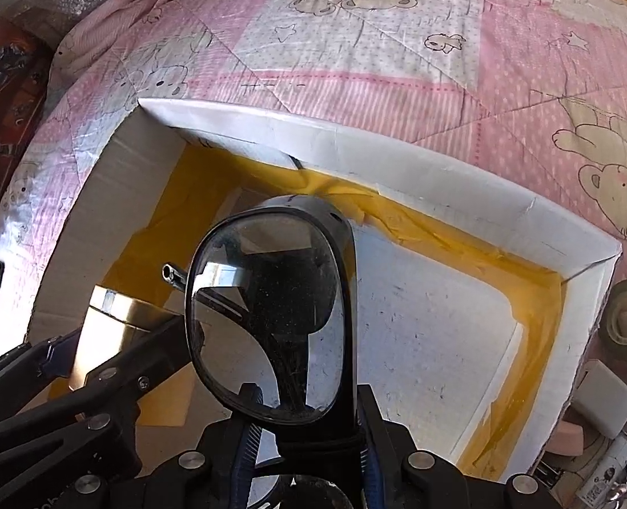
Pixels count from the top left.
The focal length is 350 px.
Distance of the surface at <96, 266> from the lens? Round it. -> Around 0.18 metres
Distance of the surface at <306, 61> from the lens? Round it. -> Around 0.29 metres
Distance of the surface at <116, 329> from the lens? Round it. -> Around 0.12 metres
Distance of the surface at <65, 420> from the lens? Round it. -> Around 0.08 metres
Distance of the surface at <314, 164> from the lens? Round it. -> Around 0.15 metres
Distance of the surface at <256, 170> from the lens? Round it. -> Around 0.20 metres
